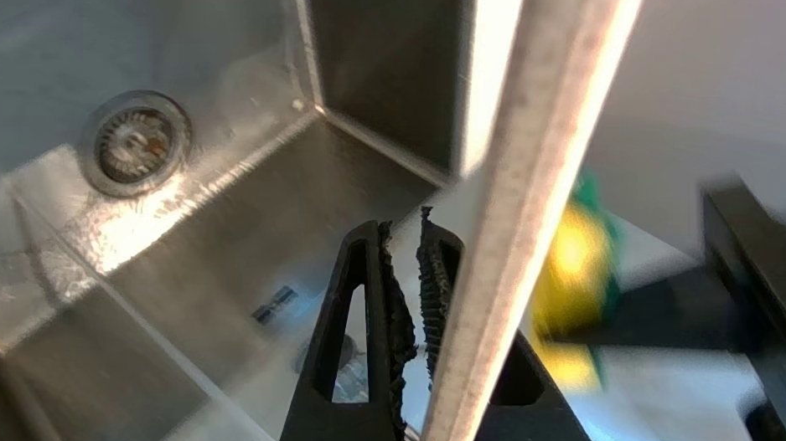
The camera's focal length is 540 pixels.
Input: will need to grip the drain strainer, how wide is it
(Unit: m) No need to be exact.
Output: 0.11 metres
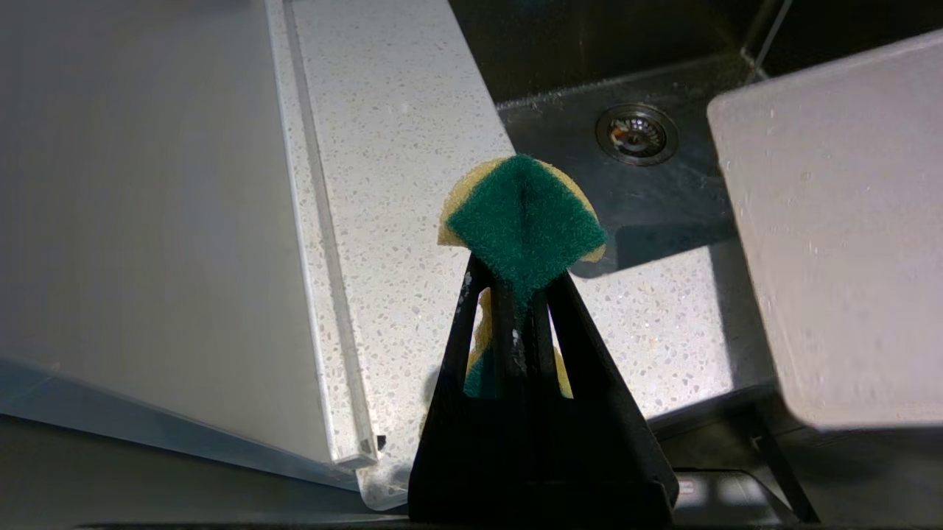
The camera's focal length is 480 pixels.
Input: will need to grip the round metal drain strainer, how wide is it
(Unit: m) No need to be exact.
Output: 0.12 metres
